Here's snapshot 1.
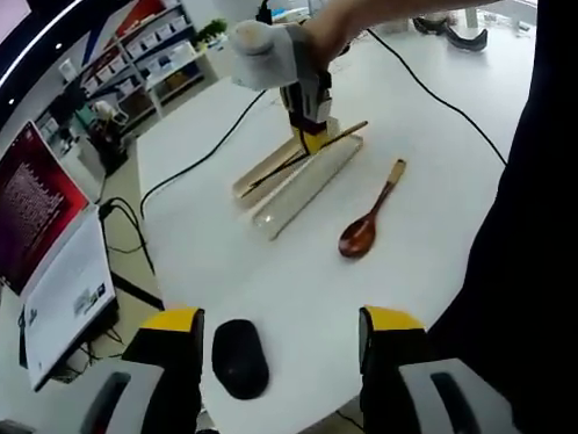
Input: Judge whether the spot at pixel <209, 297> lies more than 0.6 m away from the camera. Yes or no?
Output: no
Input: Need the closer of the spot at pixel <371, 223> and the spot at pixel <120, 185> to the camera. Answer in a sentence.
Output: Of the spot at pixel <371, 223> and the spot at pixel <120, 185>, the one in front from the camera's view is the spot at pixel <371, 223>.
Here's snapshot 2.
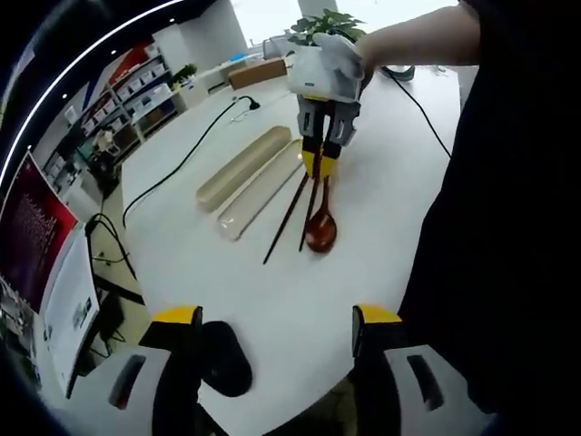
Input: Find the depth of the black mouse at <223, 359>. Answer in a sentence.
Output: The photo places the black mouse at <223, 359> at a depth of 0.162 m.
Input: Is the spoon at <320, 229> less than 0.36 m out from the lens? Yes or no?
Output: yes
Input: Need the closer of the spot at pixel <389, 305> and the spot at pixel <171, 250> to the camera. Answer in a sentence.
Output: Comparing the spot at pixel <389, 305> and the spot at pixel <171, 250>, the smaller distance from the camera belongs to the spot at pixel <389, 305>.
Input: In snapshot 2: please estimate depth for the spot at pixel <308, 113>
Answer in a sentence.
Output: Relative to the camera, the spot at pixel <308, 113> sits at a depth of 0.229 m.
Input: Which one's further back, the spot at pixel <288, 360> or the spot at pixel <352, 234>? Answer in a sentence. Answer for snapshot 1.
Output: Comparing the spot at pixel <352, 234> and the spot at pixel <288, 360>, the more distant object is the spot at pixel <352, 234>.
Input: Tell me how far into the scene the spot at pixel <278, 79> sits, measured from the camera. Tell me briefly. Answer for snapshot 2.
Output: The spot at pixel <278, 79> sits 0.760 m from the camera.
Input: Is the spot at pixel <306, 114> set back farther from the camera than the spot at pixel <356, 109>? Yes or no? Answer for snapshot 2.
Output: yes
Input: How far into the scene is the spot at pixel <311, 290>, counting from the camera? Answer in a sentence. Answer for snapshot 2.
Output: The range from the camera to the spot at pixel <311, 290> is 0.213 m.
